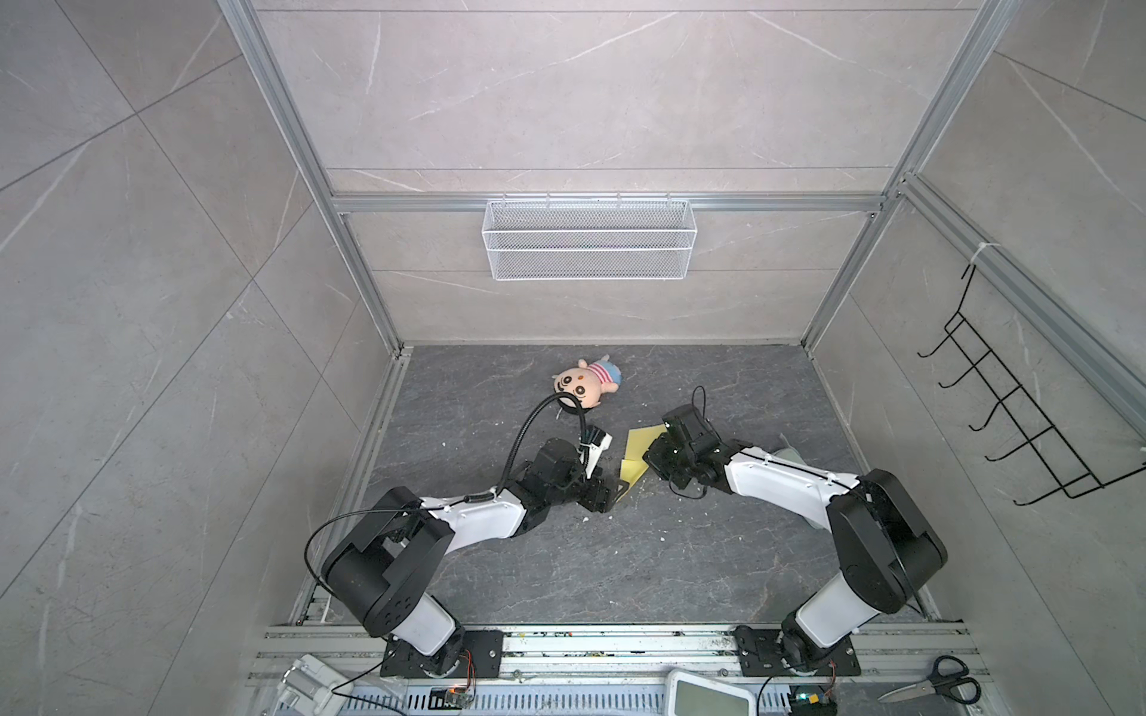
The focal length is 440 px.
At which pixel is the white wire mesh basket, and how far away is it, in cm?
(630, 246), 95.9 cm
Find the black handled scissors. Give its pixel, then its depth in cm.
(948, 675), 73.0 cm
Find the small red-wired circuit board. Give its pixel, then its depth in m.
(450, 697), 0.712 m
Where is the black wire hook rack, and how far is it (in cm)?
(1070, 475), 60.4 cm
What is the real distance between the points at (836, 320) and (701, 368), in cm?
39.2
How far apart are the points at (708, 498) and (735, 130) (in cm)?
74.7
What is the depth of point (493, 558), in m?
0.86
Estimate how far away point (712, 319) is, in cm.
121.2
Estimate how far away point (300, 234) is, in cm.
86.6
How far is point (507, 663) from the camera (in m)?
0.74
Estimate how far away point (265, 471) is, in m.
0.78
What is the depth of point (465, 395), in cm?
111.6
